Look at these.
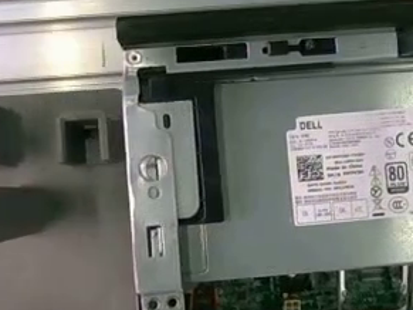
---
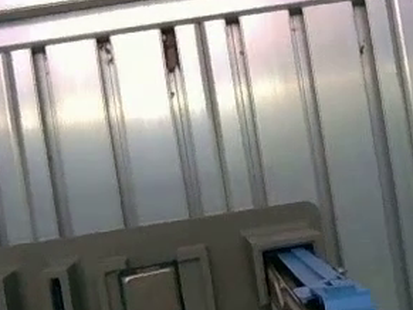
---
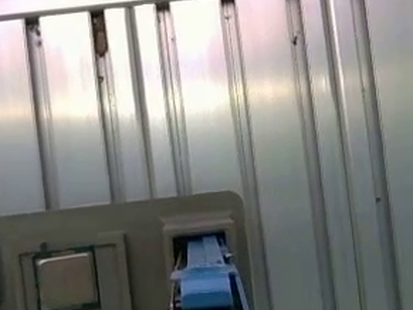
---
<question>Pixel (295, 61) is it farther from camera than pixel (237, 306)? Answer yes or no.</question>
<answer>Yes</answer>
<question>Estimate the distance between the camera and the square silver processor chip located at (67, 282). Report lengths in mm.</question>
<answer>321</answer>
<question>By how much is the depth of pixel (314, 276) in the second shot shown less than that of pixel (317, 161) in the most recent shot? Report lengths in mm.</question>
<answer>113</answer>
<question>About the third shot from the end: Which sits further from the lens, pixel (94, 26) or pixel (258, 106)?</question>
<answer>pixel (94, 26)</answer>
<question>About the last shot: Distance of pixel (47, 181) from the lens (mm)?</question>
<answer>342</answer>
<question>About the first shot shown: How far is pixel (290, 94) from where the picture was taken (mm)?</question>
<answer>221</answer>
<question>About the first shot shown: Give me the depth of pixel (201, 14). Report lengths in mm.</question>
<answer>211</answer>
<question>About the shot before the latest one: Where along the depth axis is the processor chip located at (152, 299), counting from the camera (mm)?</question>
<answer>325</answer>
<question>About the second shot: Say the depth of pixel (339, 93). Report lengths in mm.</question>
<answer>349</answer>
